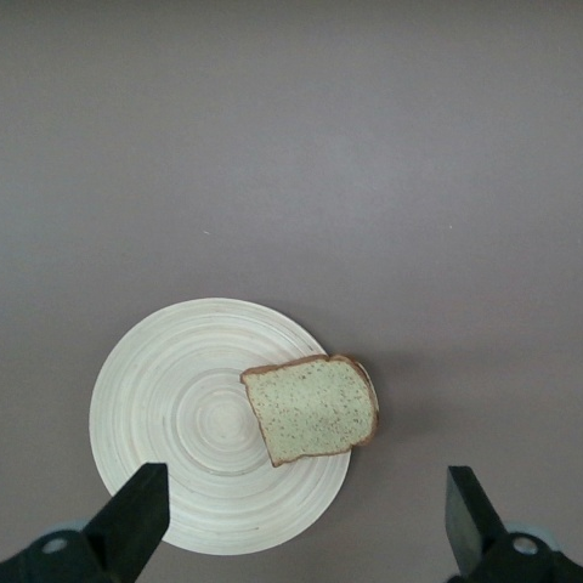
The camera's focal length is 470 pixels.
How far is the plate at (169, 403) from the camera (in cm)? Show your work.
Physical size ≈ 30.7 cm
Edge pixels: (183, 302), (245, 553)
Size in pixels = √((245 − 183)² + (553 − 302)²) = 259 px
Distance = focal length × physical size ÷ size in pixels = 470 × 30.7 ÷ 259 = 55.7 cm
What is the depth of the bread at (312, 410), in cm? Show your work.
Physical size ≈ 11.0 cm
Edge pixels: (302, 358), (322, 455)
Size in pixels = √((322 − 302)² + (455 − 358)²) = 99 px
Distance = focal length × physical size ÷ size in pixels = 470 × 11.0 ÷ 99 = 52.2 cm
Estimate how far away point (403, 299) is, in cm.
54.5
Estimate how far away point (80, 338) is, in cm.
56.0
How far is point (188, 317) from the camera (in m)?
0.542
